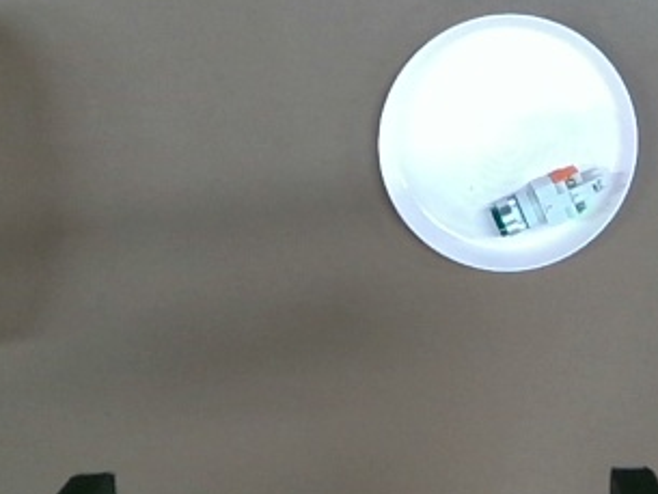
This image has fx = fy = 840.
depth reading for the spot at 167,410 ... 683 mm.
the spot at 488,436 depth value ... 654 mm.
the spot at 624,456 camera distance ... 643 mm.
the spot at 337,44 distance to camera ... 601 mm.
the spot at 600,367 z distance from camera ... 630 mm.
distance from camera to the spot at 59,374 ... 688 mm.
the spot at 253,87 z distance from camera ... 617 mm.
